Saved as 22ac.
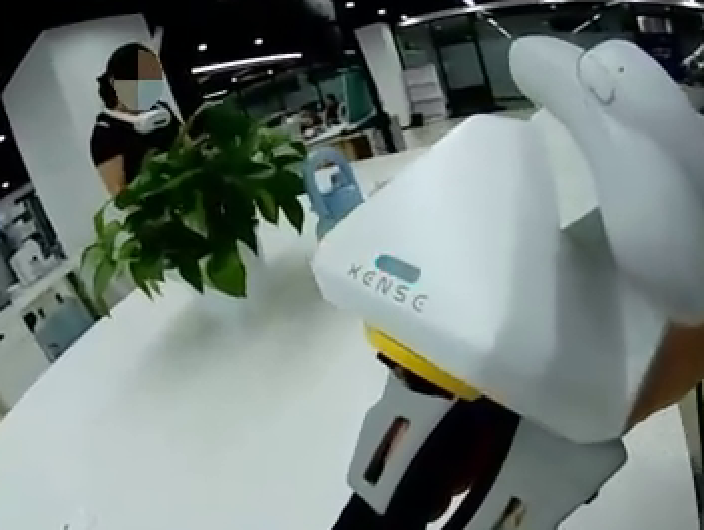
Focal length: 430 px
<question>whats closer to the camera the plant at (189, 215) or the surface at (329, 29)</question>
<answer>The plant at (189, 215).</answer>
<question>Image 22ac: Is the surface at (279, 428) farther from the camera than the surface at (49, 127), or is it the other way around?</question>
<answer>The surface at (49, 127).</answer>
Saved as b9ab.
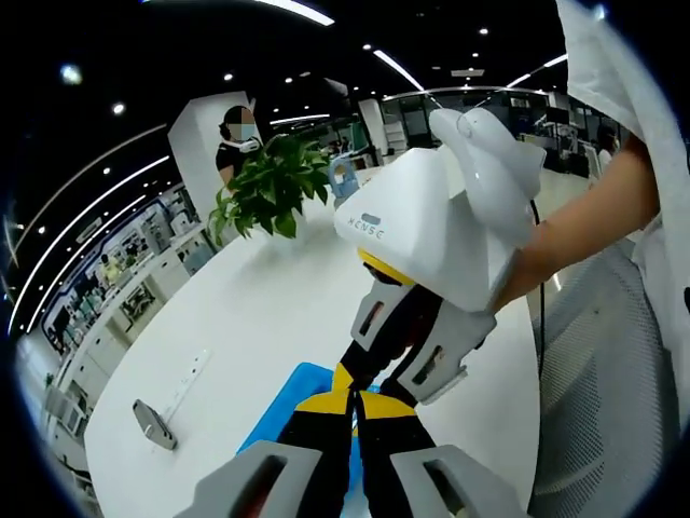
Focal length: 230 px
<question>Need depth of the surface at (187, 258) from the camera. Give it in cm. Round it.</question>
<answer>Around 282 cm.</answer>
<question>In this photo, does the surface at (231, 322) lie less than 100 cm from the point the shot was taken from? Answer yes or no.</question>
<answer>Yes.</answer>
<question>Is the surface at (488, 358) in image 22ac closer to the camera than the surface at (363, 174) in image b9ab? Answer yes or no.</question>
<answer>Yes.</answer>
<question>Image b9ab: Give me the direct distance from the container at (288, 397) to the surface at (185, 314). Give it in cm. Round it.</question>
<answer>Around 57 cm.</answer>
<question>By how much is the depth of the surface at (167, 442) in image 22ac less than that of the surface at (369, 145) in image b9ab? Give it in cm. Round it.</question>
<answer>120 cm.</answer>
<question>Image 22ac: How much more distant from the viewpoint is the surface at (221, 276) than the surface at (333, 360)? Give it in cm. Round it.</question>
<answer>Around 8 cm.</answer>
